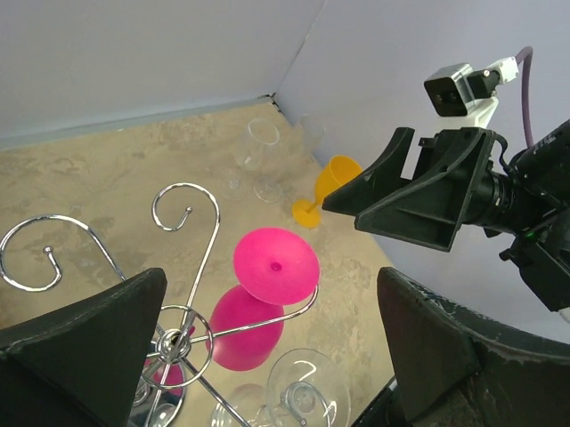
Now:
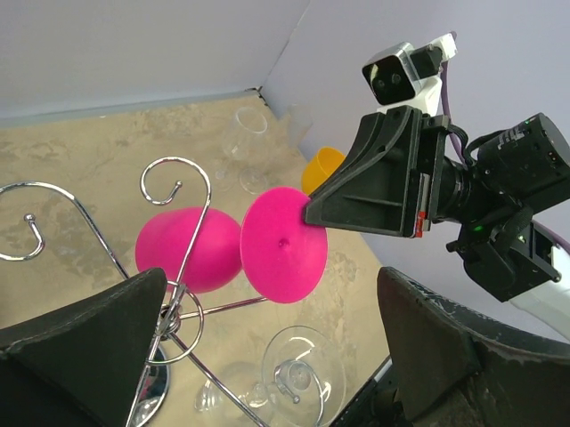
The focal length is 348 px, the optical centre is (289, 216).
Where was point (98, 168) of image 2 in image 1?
[116, 181]
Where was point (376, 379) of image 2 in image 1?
[391, 388]
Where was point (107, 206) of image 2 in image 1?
[125, 218]
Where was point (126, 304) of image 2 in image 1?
on the gripper
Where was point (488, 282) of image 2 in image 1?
moved
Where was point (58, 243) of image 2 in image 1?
[79, 255]
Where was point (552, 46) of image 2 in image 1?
out of view
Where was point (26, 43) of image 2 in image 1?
[47, 64]
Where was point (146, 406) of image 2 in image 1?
[161, 417]
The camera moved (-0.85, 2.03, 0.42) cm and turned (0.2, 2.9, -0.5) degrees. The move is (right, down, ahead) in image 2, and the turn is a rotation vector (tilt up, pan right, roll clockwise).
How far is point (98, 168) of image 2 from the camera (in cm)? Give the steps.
Same point in image 1: (116, 181)
Lens distortion: small
Without the rotation = (116, 181) rotated by (-0.2, -2.9, 0.5) degrees = (94, 180)
Shift in y = 180 - 168 = 12 px
Pixels from centre = 180 - 216 = -36 px
Depth = (focal length × move down - pixels from centre × move ahead) / shift = (348 × 2.03 - (-36) × 0.42) / 12 = (706.44 - (-15.12)) / 12 = 721.56 / 12 = 60.1 cm
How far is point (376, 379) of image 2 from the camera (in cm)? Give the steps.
Same point in image 1: (391, 388)
Lens distortion: small
Without the rotation = (391, 388) rotated by (-0.2, -2.9, 0.5) degrees = (371, 388)
Shift in y = 388 - 379 = 9 px, too small to triangulate
Depth by eye ≈ 66.6 cm
